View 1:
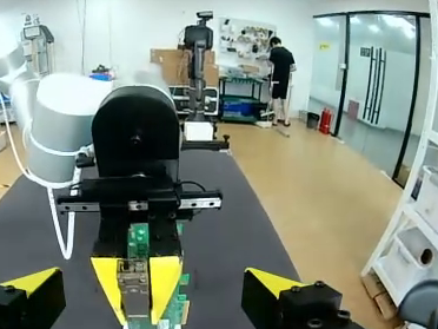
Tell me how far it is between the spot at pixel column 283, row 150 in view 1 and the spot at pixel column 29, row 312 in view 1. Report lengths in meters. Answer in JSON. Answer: {"answer_m": 3.19}
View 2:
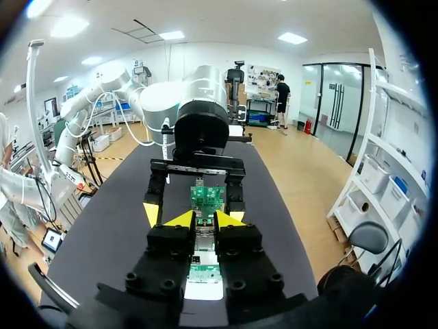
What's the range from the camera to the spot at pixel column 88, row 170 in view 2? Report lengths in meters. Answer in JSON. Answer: {"answer_m": 1.78}
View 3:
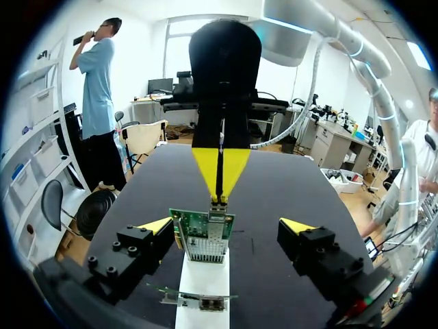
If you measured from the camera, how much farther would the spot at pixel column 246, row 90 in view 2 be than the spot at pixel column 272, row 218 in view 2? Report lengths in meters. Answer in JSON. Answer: {"answer_m": 3.29}
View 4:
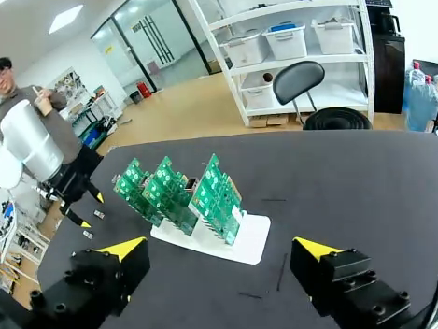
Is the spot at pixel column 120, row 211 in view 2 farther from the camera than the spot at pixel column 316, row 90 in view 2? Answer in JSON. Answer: {"answer": false}
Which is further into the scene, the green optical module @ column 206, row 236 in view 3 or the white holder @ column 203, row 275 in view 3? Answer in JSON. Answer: {"answer": "white holder"}
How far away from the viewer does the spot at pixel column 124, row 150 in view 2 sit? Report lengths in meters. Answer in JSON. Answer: {"answer_m": 2.45}
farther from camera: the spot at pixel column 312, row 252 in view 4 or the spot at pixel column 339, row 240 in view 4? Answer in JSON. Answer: {"answer": "spot at pixel column 339, row 240 in view 4"}
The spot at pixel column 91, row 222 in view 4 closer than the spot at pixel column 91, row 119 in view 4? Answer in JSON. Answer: {"answer": true}
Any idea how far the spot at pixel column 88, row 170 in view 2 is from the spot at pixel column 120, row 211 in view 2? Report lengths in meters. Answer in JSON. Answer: {"answer_m": 2.26}
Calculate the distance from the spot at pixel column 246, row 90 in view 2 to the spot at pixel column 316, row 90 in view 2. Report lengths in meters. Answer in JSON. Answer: {"answer_m": 2.16}
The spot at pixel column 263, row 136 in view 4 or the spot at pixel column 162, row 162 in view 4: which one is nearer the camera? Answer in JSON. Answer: {"answer": "spot at pixel column 162, row 162 in view 4"}
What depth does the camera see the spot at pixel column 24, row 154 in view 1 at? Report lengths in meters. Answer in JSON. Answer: {"answer_m": 2.36}
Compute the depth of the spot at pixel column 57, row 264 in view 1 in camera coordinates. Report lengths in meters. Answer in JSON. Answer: {"answer_m": 0.34}
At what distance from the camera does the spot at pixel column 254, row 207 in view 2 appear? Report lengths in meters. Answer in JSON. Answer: {"answer_m": 0.40}
